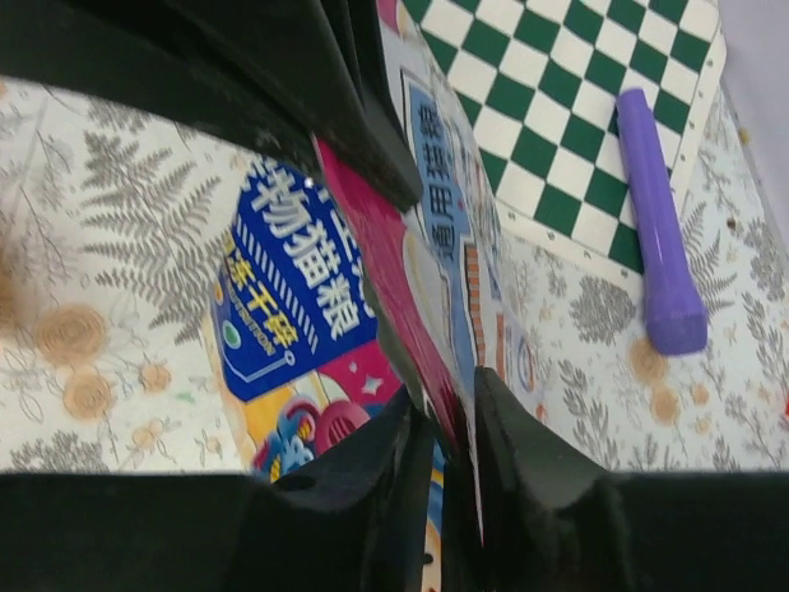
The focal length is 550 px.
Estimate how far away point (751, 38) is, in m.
0.525
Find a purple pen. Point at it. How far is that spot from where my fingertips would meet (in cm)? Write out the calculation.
Where the fingertips would meet: pixel (453, 380), depth ≈ 14.9 cm
Purple pen: pixel (674, 309), depth ≈ 43.6 cm
Forward = object depth - fingertip depth = 43.6 - 14.9 = 28.7 cm
Right of the fingertips ≈ 17.4 cm
Down from the fingertips ≈ -2.1 cm
Straight-line distance = sqrt(forward^2 + right^2 + down^2) = sqrt(28.7^2 + 17.4^2 + (-2.1)^2) = 33.6 cm
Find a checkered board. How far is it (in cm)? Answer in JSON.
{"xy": [539, 58], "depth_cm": 48.4}
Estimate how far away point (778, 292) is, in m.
0.523
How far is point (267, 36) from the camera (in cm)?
9.0
